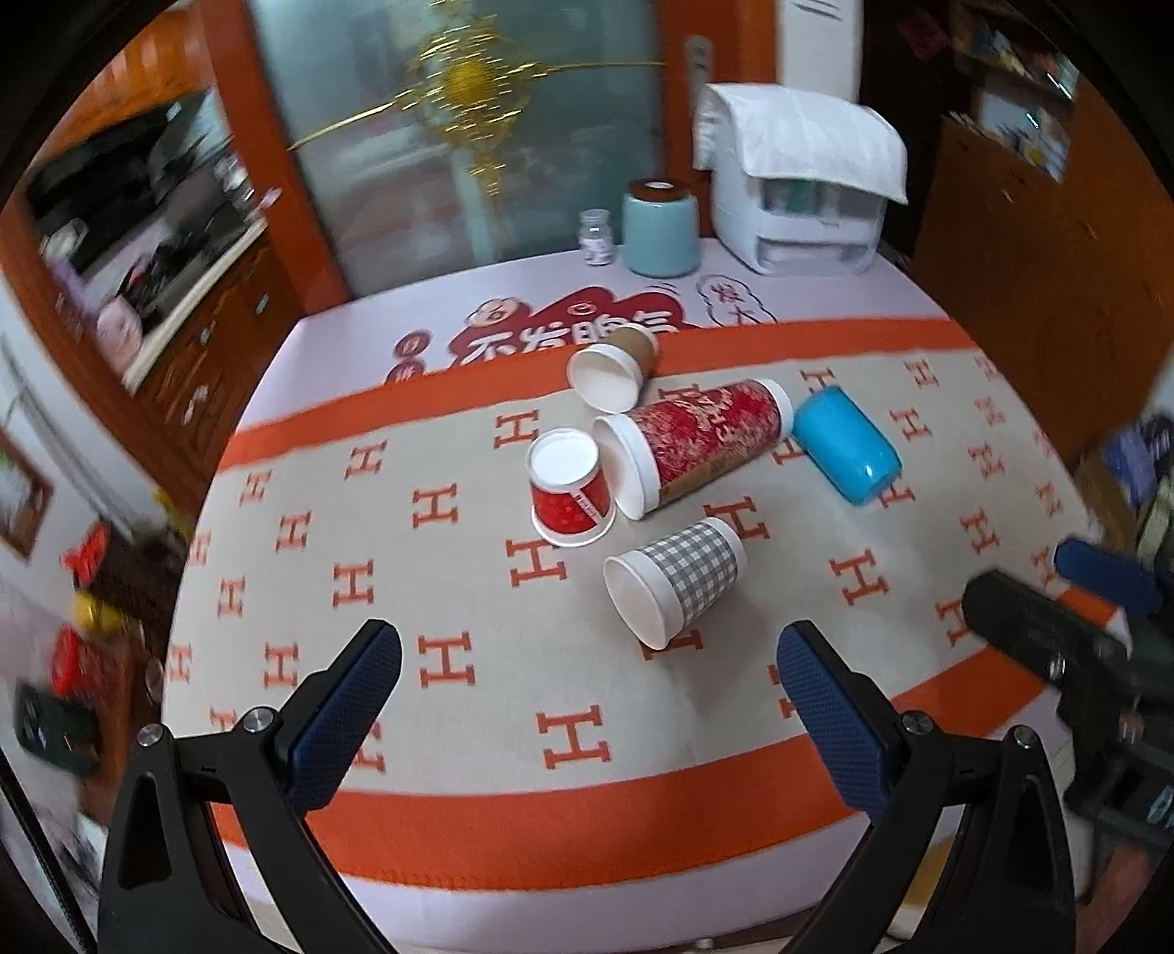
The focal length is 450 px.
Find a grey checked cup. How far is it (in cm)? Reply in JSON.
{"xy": [695, 558], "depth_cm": 28.9}
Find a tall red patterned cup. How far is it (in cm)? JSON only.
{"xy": [666, 448], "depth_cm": 32.5}
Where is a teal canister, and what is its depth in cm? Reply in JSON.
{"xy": [662, 220], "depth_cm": 52.1}
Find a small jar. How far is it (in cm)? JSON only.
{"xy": [596, 240], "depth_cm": 59.9}
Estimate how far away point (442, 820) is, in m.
0.252
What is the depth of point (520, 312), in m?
0.577
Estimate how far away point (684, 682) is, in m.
0.300
